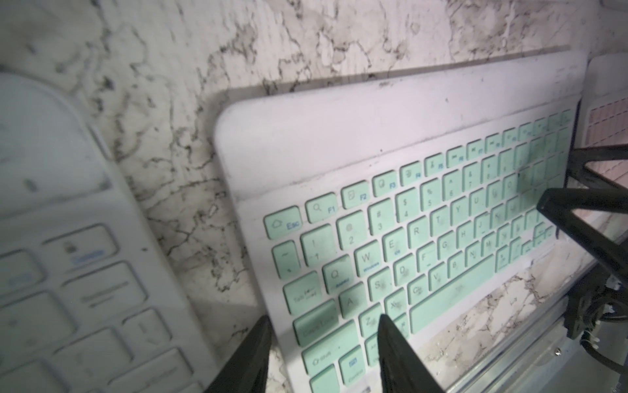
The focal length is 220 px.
Straight-line distance, the mint green keypad at (390, 186) to the white keypad at (68, 272)?
[A] 0.062 m [B] 0.035 m [C] 0.112 m
[C]
So how far away from us is the mint green keypad at (390, 186) in this picture?
[A] 0.335 m [B] 0.054 m [C] 0.182 m [D] 0.099 m
[D]
What's the z-distance of the white keypad at (68, 272) from the camera?
[A] 0.124 m [B] 0.246 m [C] 0.062 m
[C]
Which is nearer in depth, the spot at pixel (225, 313) or the spot at pixel (491, 83)?
[A] the spot at pixel (225, 313) [B] the spot at pixel (491, 83)
[A]
dist the spot at pixel (305, 107) to the spot at pixel (560, 260)?
[A] 0.148 m [B] 0.301 m
[B]
